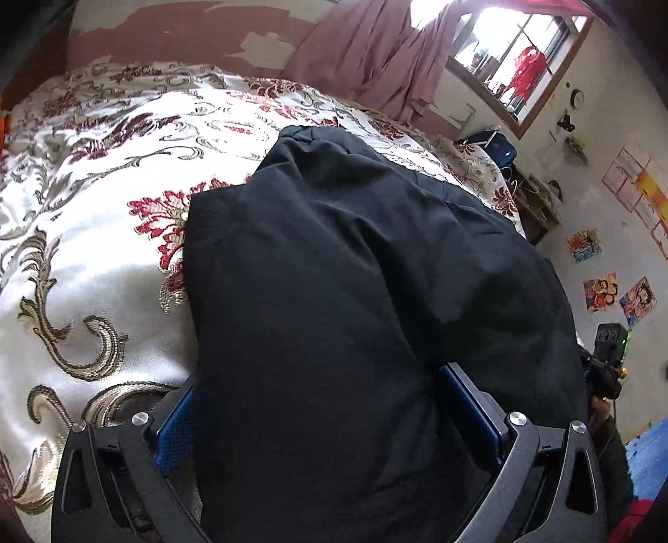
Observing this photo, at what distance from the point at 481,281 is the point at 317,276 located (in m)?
0.081

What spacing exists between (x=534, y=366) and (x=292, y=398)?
4.99 inches

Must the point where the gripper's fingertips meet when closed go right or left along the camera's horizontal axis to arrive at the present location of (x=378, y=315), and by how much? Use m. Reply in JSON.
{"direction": "right", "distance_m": 0.019}

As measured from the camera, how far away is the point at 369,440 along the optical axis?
3.09 inches

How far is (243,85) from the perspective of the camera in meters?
0.542

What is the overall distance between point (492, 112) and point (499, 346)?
68.30 inches

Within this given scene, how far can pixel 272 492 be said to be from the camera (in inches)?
2.41

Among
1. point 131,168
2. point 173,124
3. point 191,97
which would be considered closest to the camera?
point 131,168

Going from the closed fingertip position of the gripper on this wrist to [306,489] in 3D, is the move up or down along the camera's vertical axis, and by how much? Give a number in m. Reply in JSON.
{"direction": "down", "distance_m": 0.028}

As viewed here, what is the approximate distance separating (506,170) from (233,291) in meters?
1.493

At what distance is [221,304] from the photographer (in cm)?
8.8

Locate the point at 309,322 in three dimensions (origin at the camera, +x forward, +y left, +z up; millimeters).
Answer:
(89, 7, -11)

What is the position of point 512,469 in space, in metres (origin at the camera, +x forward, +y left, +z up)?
(0.041, -0.046, -0.045)

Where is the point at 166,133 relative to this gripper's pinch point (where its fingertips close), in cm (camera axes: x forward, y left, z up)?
(6.4, 17.3, 20.3)

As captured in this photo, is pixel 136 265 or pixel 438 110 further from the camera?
pixel 438 110

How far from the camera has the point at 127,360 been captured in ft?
0.236

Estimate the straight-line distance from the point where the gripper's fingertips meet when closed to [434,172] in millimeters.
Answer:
505

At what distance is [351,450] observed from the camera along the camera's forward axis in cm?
7.5

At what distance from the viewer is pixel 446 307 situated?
0.107m

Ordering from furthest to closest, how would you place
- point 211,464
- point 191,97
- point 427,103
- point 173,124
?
point 427,103 → point 191,97 → point 173,124 → point 211,464

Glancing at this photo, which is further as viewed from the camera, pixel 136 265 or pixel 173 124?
pixel 173 124

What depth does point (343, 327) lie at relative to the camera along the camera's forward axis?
0.304 ft

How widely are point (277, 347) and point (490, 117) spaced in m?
1.793

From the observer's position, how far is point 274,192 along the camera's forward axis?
0.115 metres

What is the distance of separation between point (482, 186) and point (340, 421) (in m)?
1.315

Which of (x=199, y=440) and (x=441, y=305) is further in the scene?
(x=441, y=305)

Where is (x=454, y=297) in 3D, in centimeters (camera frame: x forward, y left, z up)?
(10.9, -5.7, -0.3)
